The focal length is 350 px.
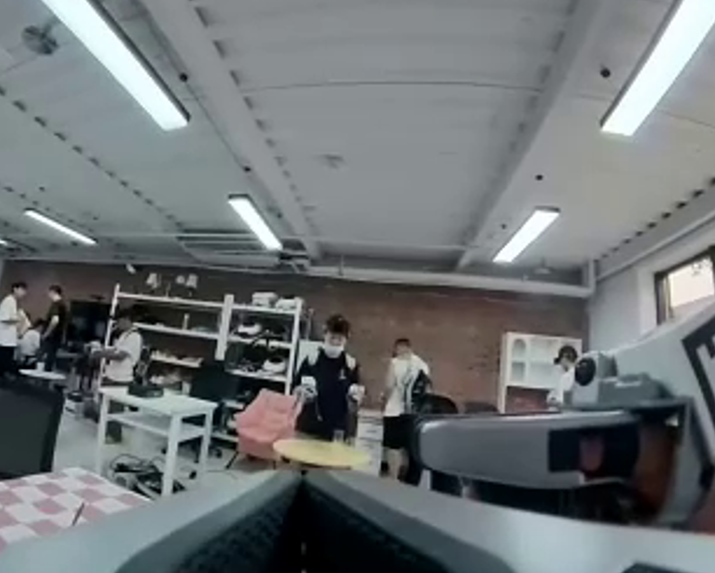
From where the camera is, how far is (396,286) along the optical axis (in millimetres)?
4871

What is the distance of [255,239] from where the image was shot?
4523 millimetres

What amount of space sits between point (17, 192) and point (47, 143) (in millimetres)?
1892

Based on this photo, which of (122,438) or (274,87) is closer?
(274,87)

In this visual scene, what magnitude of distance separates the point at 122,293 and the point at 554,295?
6136 mm

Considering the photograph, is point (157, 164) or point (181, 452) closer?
point (157, 164)

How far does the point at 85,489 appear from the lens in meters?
0.707

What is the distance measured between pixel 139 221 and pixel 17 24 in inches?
132.09

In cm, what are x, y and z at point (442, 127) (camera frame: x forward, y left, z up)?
(240.8, -62.2, 111.2)

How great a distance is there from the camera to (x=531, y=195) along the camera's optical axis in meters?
3.134

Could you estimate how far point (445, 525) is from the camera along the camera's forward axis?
0.071 meters

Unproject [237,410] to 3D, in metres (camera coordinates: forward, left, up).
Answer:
(4.217, 1.521, -1.619)

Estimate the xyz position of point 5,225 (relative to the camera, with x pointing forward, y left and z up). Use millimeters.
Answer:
(3939, 5568, 1067)

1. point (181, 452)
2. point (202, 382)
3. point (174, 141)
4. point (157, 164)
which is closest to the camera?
point (174, 141)

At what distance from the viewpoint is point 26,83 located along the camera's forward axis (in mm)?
1700

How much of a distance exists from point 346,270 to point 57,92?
3.745 metres

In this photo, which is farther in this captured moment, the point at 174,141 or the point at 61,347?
the point at 61,347

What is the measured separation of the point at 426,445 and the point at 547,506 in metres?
0.080

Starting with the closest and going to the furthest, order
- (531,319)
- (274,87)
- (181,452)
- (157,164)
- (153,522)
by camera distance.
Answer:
(153,522) < (274,87) < (157,164) < (181,452) < (531,319)

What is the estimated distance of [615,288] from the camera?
13.375ft

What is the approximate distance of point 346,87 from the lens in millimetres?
2083

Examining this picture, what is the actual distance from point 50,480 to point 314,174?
116.24 inches

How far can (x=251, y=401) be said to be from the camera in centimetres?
430.7
